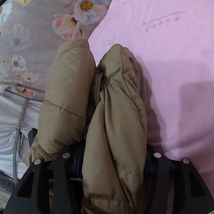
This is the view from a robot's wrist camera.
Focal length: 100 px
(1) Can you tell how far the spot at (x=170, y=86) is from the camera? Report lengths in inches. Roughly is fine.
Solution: 4 in.
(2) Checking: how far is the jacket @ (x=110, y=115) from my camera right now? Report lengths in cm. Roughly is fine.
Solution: 9 cm.
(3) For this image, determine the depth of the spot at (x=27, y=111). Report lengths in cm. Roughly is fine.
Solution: 76 cm.
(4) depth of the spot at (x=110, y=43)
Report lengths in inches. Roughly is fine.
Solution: 11 in.
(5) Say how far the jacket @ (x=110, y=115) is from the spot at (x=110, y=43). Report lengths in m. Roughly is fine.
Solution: 0.29 m.
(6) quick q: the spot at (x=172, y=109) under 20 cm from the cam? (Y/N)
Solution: Y.
